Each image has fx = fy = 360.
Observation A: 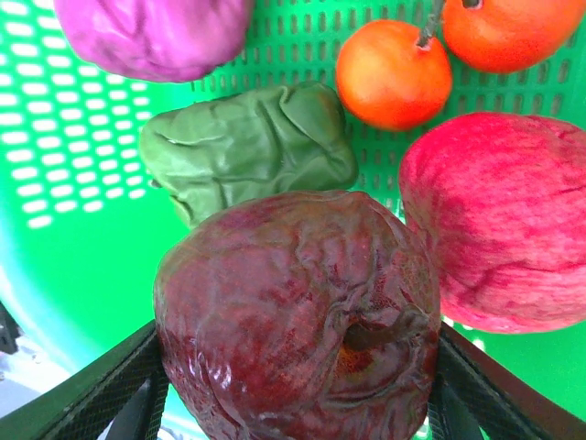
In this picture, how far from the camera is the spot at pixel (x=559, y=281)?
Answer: 9.1 centimetres.
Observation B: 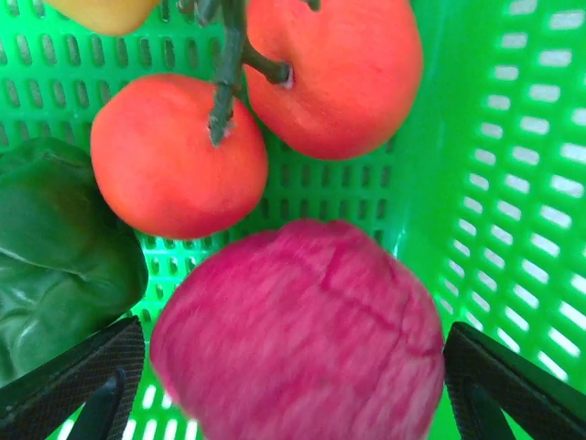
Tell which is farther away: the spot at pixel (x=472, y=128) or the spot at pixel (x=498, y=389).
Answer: The spot at pixel (x=472, y=128).
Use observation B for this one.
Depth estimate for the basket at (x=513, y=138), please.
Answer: 9.0 centimetres.
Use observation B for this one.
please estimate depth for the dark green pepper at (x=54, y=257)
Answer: 7.6 centimetres.
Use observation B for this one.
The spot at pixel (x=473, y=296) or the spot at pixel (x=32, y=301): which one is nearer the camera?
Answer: The spot at pixel (x=32, y=301).
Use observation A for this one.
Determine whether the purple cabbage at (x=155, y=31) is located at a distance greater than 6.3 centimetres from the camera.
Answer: Yes.
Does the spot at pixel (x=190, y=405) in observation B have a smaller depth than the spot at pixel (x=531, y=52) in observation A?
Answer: Yes.
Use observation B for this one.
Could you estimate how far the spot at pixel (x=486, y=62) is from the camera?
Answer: 9.5 centimetres.
